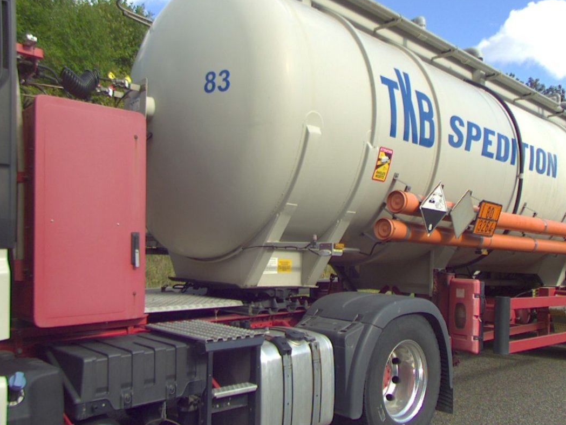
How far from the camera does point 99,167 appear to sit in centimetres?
267

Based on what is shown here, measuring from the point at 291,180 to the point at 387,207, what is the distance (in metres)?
1.15

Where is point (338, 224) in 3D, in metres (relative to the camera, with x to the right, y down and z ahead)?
(0.43, 0.10, 4.23)

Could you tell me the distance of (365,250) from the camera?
4932 mm

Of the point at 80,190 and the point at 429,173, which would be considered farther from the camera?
the point at 429,173

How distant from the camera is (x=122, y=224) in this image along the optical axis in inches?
108

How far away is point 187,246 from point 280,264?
2.48ft

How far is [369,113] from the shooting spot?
4.02 meters

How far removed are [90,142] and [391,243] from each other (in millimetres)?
3120

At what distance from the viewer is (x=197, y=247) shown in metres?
4.11

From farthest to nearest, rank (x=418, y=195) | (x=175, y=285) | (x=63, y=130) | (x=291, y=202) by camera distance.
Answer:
1. (x=175, y=285)
2. (x=418, y=195)
3. (x=291, y=202)
4. (x=63, y=130)

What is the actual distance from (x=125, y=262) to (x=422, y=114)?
286cm

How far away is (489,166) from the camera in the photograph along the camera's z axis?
531cm

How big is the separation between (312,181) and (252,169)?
435mm

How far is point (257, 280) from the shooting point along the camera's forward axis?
396 cm

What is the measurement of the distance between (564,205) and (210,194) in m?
4.85

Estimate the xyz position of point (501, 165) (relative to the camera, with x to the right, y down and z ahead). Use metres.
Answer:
(2.15, -0.44, 5.47)

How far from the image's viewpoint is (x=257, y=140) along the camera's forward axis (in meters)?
3.53

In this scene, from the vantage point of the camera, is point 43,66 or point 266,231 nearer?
point 43,66

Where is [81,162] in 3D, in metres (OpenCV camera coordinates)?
(-0.99, -0.24, 2.60)

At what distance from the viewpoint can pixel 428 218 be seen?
4304mm

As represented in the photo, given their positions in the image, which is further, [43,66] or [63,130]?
[63,130]

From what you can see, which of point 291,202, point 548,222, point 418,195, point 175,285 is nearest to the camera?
point 291,202
